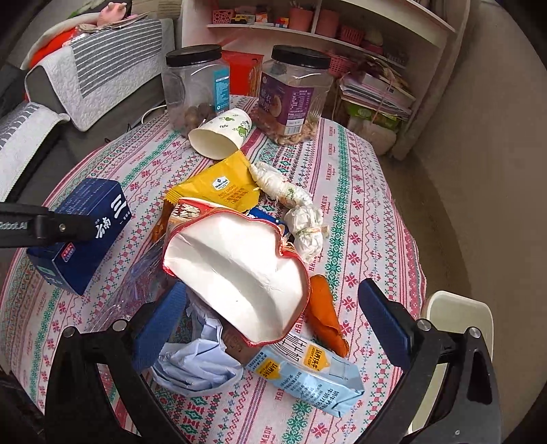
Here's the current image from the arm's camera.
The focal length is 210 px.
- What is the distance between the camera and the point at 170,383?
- approx. 8.8 cm
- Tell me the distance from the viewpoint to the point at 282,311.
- approx. 11.7 cm
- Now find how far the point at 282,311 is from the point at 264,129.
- approx. 32.7 cm
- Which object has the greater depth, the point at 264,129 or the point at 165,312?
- the point at 264,129
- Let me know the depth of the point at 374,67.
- approx. 60.2 cm
